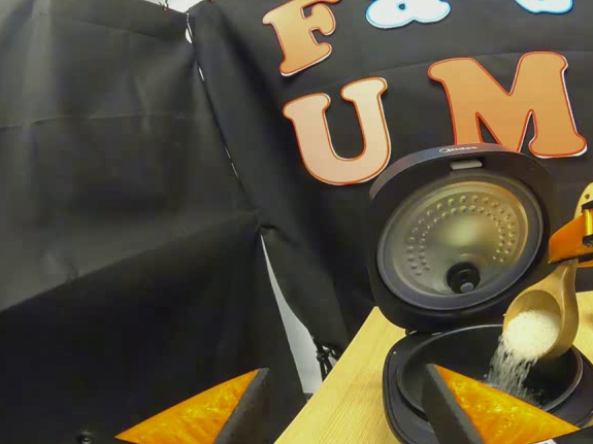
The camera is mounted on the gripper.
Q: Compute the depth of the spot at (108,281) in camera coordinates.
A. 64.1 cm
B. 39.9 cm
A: A
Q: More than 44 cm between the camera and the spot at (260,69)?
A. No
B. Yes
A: B
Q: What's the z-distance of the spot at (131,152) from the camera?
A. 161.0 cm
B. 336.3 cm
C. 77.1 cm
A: C
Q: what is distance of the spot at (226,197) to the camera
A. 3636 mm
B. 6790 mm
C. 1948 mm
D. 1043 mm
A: D
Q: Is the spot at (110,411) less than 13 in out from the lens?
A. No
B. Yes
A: A
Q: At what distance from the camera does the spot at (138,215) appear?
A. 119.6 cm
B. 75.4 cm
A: B
